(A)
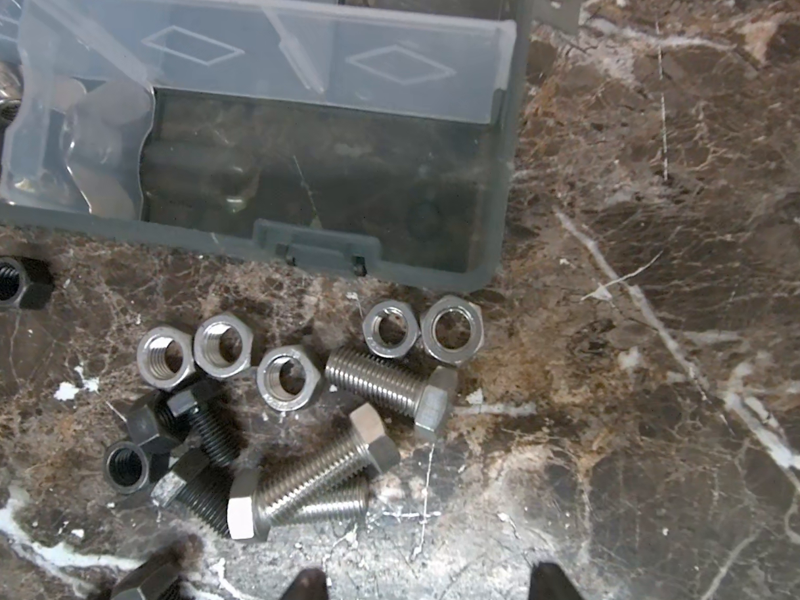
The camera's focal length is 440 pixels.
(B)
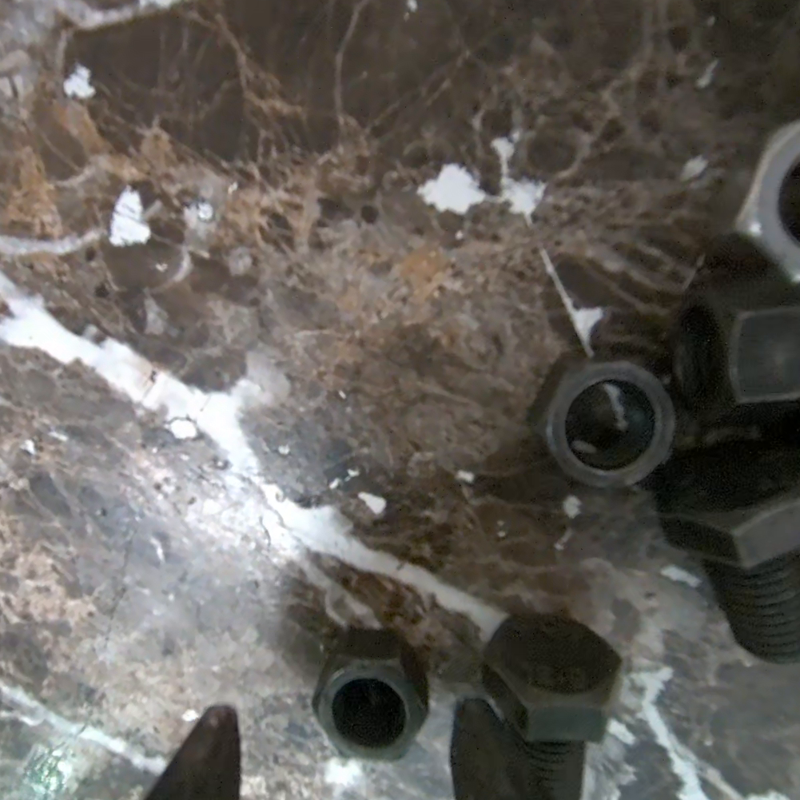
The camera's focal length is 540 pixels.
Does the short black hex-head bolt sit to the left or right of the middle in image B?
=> right
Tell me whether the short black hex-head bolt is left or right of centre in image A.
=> left
